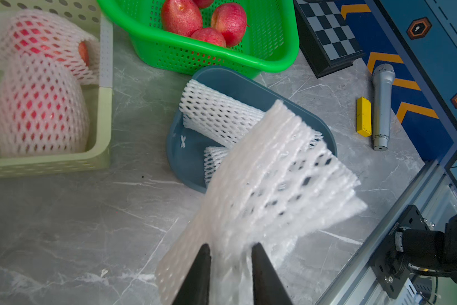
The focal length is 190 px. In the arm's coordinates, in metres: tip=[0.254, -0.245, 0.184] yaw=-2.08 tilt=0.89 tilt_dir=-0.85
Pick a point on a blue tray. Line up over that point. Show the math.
Blue tray: pixel (185, 156)
Spot straight below the gripper: (232, 253)
Gap right in the image ≈ -0.006 m
Gap up in the image ≈ 0.094 m
Image right, in the arm's axes = (cos(yaw), sin(yaw)) = (cos(-2.08), sin(-2.08)) = (-0.487, -0.873)
Image up, in the arm's axes = (-sin(yaw), cos(yaw)) = (0.873, -0.487)
Move = gap right × image right + gap up × image up = -0.006 × (-0.487, -0.873) + 0.094 × (0.873, -0.487) = (0.085, -0.041) m
Target = tip + move = (0.254, -0.245) + (0.085, -0.041) = (0.339, -0.286) m
Distance to move = √(0.085² + (-0.041)²) = 0.094 m
Lined up to begin with (within 0.02 m)? 0.094 ≥ 0.02, so no
